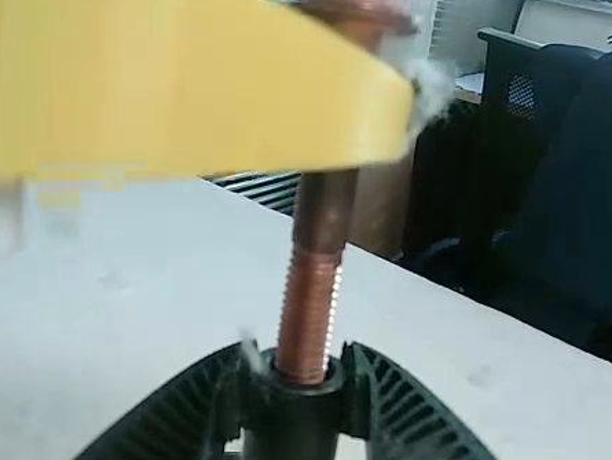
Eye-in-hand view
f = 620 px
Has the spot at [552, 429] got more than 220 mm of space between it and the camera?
yes

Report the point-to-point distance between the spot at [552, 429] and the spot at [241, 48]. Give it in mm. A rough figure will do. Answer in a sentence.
In the real scene, the spot at [552, 429] and the spot at [241, 48] are separated by 362 mm, point to point.

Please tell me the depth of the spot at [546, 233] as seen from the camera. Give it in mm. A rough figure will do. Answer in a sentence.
The spot at [546, 233] is at a depth of 631 mm.

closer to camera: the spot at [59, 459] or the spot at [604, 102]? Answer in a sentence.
Looking at the spot at [59, 459] and the spot at [604, 102], what sits nearer the lens is the spot at [59, 459].

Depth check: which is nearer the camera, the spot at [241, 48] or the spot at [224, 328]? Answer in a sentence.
Between the spot at [241, 48] and the spot at [224, 328], the lens is nearest to the spot at [241, 48].

